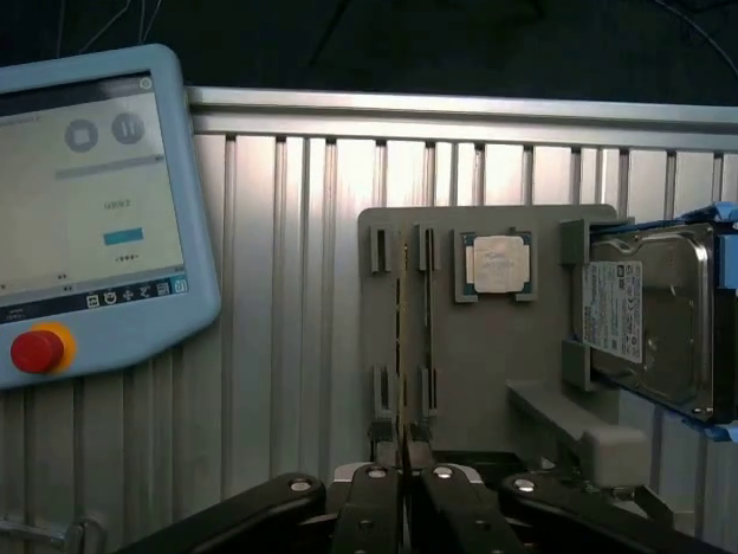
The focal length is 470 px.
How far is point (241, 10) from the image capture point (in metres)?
1.163

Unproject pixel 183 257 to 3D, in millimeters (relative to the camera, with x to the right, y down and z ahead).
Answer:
(-134, -14, 337)

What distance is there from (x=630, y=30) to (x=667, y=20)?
0.342ft

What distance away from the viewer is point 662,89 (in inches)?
47.26

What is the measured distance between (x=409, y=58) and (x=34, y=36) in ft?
3.125

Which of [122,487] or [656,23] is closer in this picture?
[122,487]

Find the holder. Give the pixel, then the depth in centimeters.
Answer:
(491, 359), 37.0 centimeters

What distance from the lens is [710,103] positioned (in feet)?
3.998

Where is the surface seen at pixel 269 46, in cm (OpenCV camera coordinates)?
(-24.8, -57.2, 115.8)

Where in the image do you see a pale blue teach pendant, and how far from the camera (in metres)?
(76, 206), 0.339 metres

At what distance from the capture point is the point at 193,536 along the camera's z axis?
79mm

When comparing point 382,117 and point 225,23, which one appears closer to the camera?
point 382,117

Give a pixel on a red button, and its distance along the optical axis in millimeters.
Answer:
(37, 349), 311 millimeters

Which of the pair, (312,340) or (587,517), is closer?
(587,517)

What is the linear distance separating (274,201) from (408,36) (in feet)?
3.186

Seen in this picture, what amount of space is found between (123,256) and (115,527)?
221mm

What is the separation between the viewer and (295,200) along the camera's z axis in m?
0.372

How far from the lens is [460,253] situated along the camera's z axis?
358mm

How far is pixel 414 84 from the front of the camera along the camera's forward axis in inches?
45.59

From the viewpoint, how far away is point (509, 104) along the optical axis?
0.375 metres

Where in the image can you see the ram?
(402, 347)
